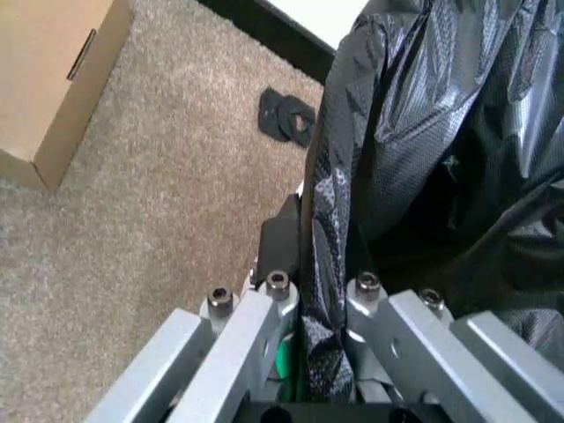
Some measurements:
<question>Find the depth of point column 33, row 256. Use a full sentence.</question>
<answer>In camera coordinates, point column 33, row 256 has a depth of 25.9 centimeters.</answer>
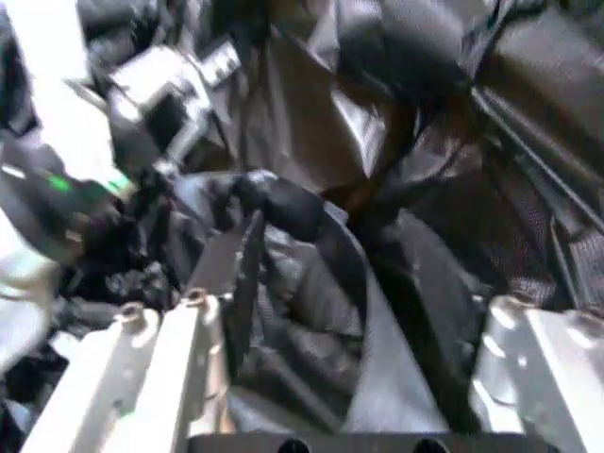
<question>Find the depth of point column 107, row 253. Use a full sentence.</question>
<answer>In camera coordinates, point column 107, row 253 has a depth of 75.0 centimeters.</answer>
